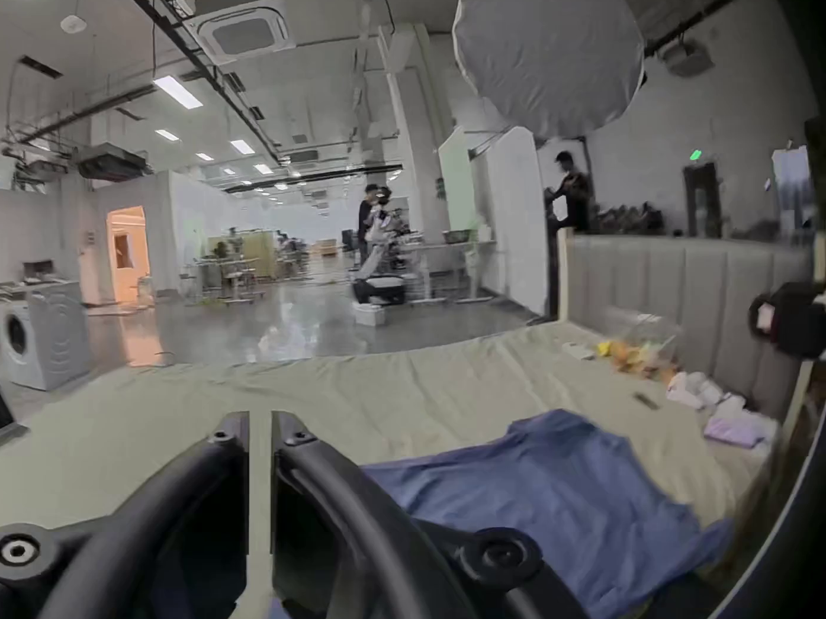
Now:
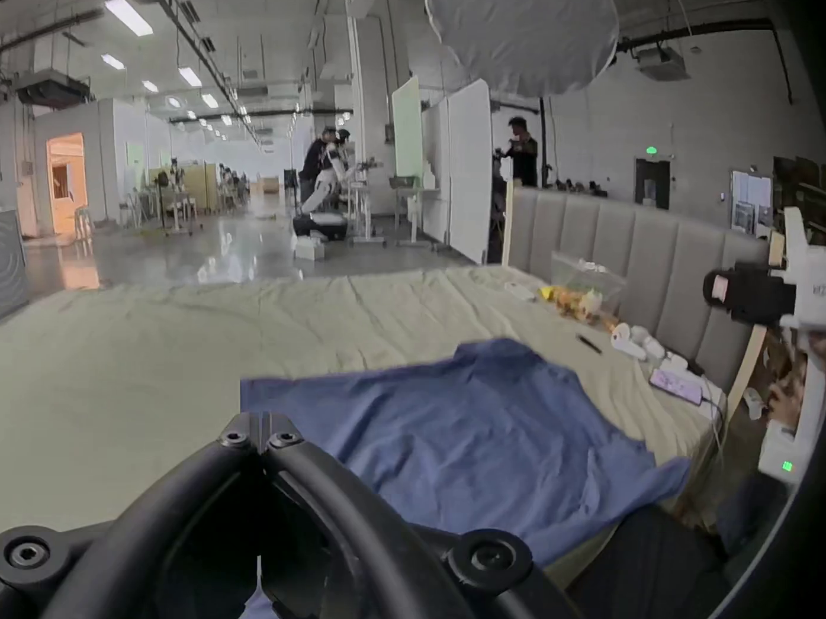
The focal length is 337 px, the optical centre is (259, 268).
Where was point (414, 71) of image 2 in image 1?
[457, 119]
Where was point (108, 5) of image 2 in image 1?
[157, 81]
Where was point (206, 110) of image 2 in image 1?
[260, 177]
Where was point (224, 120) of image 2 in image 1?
[278, 186]
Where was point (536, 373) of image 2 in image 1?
[588, 443]
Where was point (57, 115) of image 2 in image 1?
[117, 187]
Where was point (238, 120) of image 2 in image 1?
[292, 185]
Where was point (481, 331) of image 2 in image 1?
[536, 403]
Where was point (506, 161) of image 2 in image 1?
[558, 201]
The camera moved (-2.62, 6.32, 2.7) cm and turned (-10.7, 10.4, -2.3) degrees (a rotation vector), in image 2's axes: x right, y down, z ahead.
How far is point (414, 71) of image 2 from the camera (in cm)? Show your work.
Match in image 1: (457, 119)
Lens distortion: too large to triangulate
Depth ≈ 536.6 cm
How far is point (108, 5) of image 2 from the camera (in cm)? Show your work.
Match in image 1: (157, 81)
Lens distortion: too large to triangulate
Depth ≈ 319.5 cm
